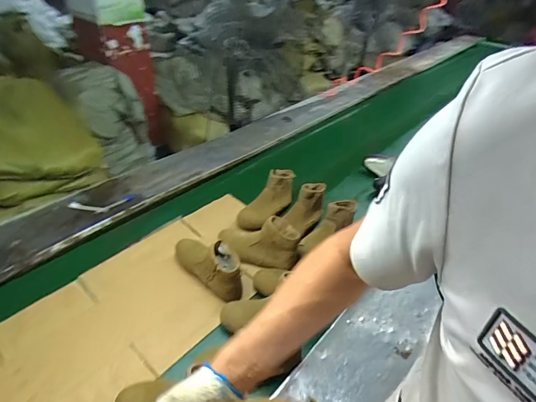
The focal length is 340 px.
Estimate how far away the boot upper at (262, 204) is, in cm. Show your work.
Endpoints: (292, 170), (247, 230)
True size: about 27.3 cm
Size in pixels = sqrt((292 - 247)^2 + (230 - 170)^2) = 75 px
Distance = focal length * true size / size in pixels = 340 * 27.3 / 75 = 123.8 cm
